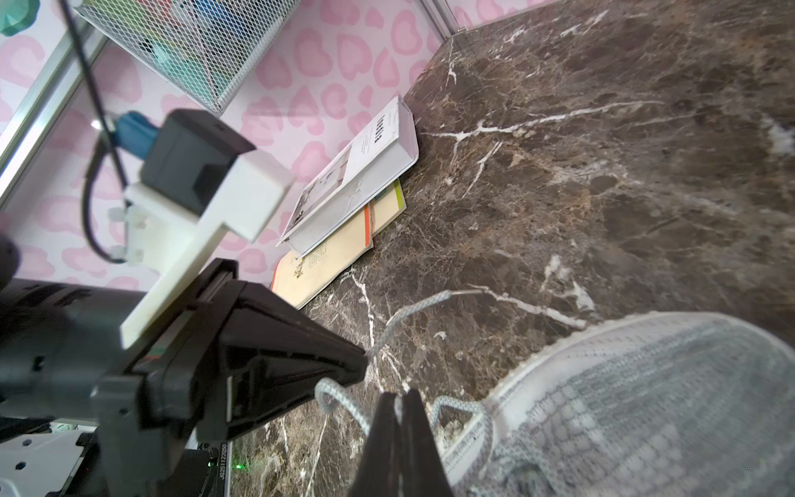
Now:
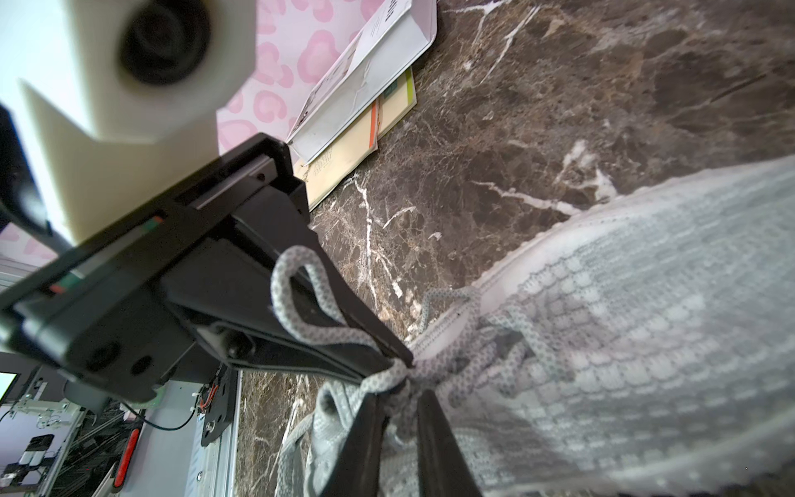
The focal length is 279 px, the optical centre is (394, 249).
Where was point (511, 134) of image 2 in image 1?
[496, 245]
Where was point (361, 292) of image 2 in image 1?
[369, 393]
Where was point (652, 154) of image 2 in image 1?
[614, 272]
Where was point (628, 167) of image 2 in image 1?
[597, 281]
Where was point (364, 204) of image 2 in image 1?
[364, 299]
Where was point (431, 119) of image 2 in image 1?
[422, 224]
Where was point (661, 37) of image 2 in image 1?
[600, 180]
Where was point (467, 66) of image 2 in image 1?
[449, 181]
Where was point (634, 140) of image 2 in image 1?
[597, 259]
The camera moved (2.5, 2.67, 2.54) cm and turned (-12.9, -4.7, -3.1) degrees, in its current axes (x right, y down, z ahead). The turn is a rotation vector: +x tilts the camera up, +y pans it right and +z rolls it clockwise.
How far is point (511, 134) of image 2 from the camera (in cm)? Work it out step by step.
Same point in image 1: (496, 245)
Lens distortion: small, but non-square pixels can throw off triangulation
Estimated depth ≈ 20.4 cm
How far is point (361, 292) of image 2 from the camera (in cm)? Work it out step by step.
Same point in image 1: (369, 393)
Lens distortion: small, but non-square pixels can throw off triangulation
Estimated depth ≈ 26.1 cm
